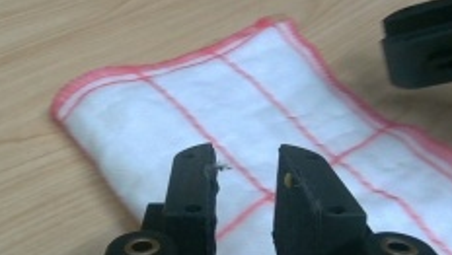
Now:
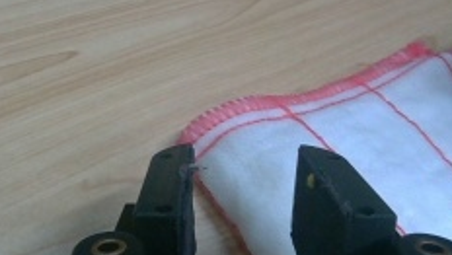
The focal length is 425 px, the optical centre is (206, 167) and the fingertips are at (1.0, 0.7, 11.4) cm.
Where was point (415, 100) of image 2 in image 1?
[255, 60]
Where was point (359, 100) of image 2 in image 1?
[207, 64]
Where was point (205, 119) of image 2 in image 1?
[70, 86]
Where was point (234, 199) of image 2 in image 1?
[92, 142]
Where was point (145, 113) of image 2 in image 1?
[28, 90]
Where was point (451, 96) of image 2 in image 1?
[284, 55]
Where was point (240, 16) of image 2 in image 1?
[115, 11]
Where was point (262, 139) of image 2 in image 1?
[114, 94]
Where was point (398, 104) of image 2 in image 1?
[239, 64]
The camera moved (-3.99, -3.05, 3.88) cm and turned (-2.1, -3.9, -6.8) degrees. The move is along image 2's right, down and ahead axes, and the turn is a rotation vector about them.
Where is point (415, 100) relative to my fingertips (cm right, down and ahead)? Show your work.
Match in image 1: (255, 60)
Lens distortion: small
With the camera's turn undone = (255, 60) rotated by (2.1, 3.9, 6.8) degrees = (299, 50)
Disparity in x = 299 - 415 = -116 px
Pixels from centre = 299 - 206 = 93 px
Depth = (focal length * move right - pixels from centre * move ahead) / disparity = (425 * (-3.99) - 93 * 3.88) / (-116) = (-1695.75 - 360.84) / (-116) = -2056.59 / (-116) = 17.7 cm
Right of the camera = (x - centre x) * depth / focal length = (415 - 206) * 17.7 / 425 = 8.7 cm
Down from the camera = (y - centre y) * depth / focal length = (100 - 167) * 17.7 / 425 = -2.8 cm
Offset = (right, down, depth) - fingertips = (8.7, -2.8, 17.7) - (1.0, 0.7, 11.4) = (7.7, -3.5, 6.3) cm
Would closing now pinch that exact spot? no
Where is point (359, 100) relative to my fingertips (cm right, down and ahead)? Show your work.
Match in image 1: (207, 64)
Lens distortion: small
With the camera's turn undone = (207, 64) rotated by (2.1, 3.9, 6.8) degrees = (249, 50)
Disparity in x = 249 - 359 = -110 px
Pixels from centre = 249 - 206 = 43 px
Depth = (focal length * move right - pixels from centre * move ahead) / disparity = (425 * (-3.99) - 43 * 3.88) / (-110) = (-1695.75 - 166.84) / (-110) = -1862.59 / (-110) = 16.9 cm
Right of the camera = (x - centre x) * depth / focal length = (359 - 206) * 16.9 / 425 = 6.1 cm
Down from the camera = (y - centre y) * depth / focal length = (100 - 167) * 16.9 / 425 = -2.7 cm
Offset = (right, down, depth) - fingertips = (6.1, -2.7, 16.9) - (1.0, 0.7, 11.4) = (5.1, -3.4, 5.5) cm
Would closing now pinch that exact spot? no
